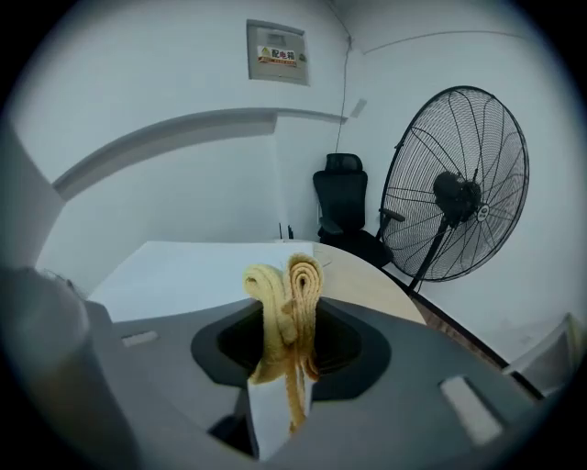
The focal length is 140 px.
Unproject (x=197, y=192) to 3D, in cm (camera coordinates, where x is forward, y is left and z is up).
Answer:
(86.5, 68.6, 28.3)

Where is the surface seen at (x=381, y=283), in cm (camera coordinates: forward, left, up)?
(44.8, -32.4, -19.0)

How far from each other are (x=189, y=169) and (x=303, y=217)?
988mm

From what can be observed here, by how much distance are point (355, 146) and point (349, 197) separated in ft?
1.658

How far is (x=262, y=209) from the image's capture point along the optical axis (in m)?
1.170

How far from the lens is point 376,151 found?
0.986 metres

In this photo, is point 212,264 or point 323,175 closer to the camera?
point 212,264

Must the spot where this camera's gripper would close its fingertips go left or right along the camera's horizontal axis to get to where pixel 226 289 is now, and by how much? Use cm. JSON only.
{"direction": "left", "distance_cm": 8.5}

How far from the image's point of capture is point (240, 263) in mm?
215

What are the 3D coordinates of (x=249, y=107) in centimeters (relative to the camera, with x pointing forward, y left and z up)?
(66.8, 27.3, 76.3)

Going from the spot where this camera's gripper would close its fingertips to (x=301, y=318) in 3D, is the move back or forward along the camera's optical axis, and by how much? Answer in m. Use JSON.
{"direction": "back", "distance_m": 0.020}

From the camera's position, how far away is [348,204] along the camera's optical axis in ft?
3.906

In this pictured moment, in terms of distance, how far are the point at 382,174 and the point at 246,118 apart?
1.157m

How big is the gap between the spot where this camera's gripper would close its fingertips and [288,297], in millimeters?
20

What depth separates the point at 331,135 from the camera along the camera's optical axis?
104.2cm

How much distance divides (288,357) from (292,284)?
2.03 inches

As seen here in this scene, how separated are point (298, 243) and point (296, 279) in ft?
0.510

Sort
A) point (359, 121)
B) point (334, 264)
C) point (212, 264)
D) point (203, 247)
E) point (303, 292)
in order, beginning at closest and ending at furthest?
point (303, 292) < point (212, 264) < point (203, 247) < point (334, 264) < point (359, 121)

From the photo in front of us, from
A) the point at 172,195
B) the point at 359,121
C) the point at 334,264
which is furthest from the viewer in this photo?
the point at 359,121

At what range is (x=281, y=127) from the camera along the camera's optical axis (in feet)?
2.831

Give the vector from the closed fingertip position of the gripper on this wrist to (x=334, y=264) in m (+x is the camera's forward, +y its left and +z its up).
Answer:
(0.446, -0.175, -0.083)

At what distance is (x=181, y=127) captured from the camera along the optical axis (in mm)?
625

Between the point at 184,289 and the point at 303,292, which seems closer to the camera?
the point at 303,292

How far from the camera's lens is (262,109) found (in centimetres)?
73.2

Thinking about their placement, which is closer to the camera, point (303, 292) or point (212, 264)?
point (303, 292)

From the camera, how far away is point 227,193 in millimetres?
973

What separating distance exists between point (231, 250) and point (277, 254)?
9.2 centimetres
